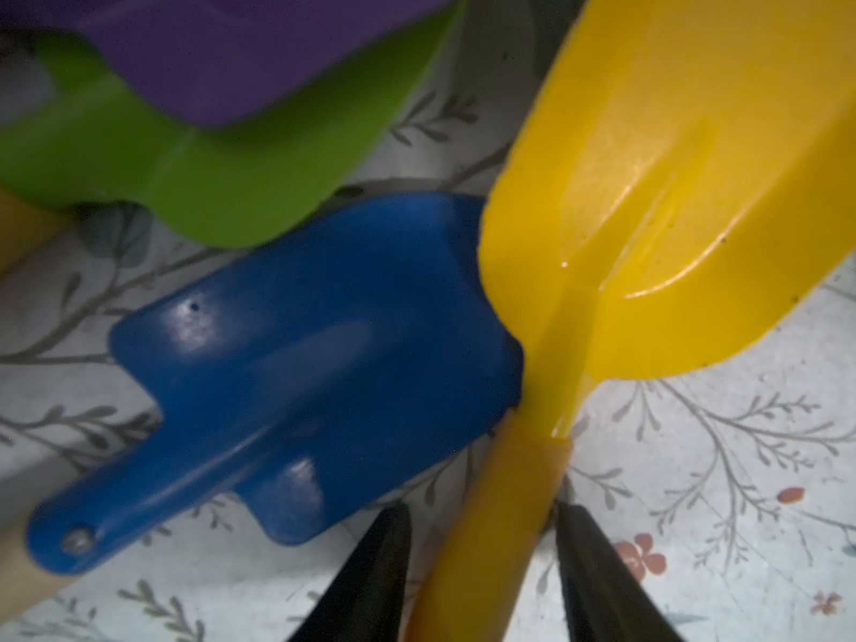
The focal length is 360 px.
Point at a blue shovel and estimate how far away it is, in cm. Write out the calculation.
Location: (327, 345)
Endpoints: (162, 299), (288, 544)
Size in the image = sqrt((288 - 162)**2 + (544 - 299)**2) = 276 px
Real size ~ 5.9 cm
Depth = focal length * real size / size in the image = 360 * 5.9 / 276 = 7.7 cm
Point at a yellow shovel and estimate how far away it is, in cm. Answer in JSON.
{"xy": [662, 193], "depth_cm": 6.6}
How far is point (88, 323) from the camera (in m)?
0.076
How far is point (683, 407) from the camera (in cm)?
9.1
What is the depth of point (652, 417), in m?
0.091
